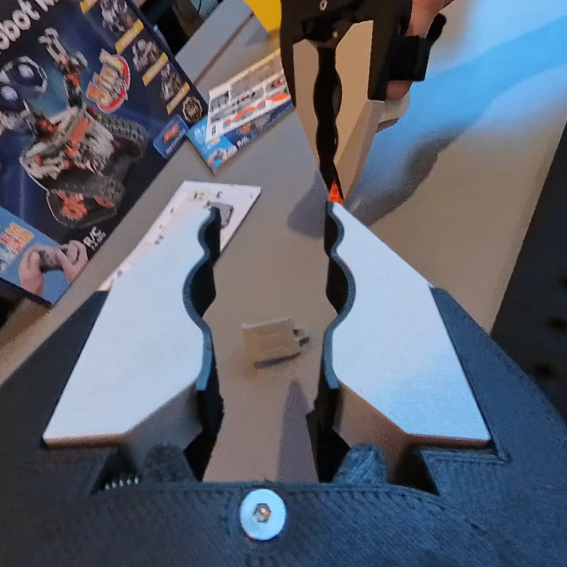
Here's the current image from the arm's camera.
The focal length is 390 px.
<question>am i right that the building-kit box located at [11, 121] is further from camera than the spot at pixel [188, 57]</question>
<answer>No.</answer>
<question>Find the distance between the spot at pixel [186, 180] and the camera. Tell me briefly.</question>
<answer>It's 43.8 centimetres away.</answer>
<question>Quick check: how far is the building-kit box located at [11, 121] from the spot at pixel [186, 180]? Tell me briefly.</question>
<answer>About 17.4 centimetres, straight-line.</answer>
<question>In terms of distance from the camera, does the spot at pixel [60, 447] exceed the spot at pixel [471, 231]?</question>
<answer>No.</answer>
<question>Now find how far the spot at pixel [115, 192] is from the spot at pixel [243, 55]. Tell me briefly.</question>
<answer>It comes to 28.9 centimetres.</answer>
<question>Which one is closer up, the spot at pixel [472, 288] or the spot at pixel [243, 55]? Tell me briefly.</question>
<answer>It looks like the spot at pixel [472, 288] is nearer.</answer>
